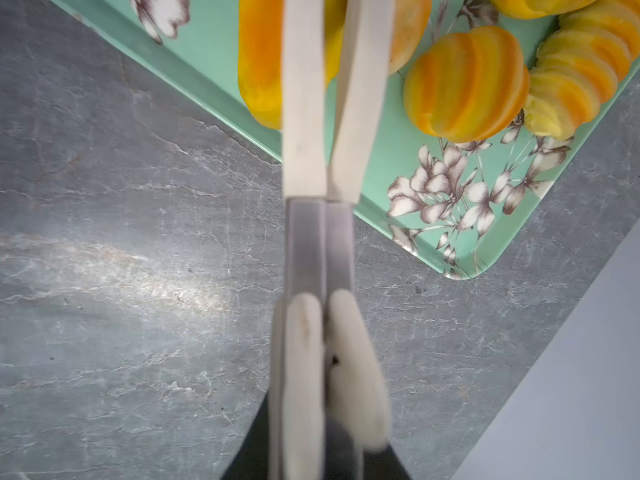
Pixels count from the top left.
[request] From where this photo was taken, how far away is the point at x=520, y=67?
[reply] It's about 16.9 cm away.
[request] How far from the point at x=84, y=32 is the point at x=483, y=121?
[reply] They're about 24.7 cm apart.
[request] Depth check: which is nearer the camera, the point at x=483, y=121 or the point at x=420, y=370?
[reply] The point at x=483, y=121 is the nearer one.
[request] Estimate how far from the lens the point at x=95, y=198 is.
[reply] I'd say 17.3 cm.
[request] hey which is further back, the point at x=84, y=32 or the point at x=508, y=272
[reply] The point at x=508, y=272, I'd say.
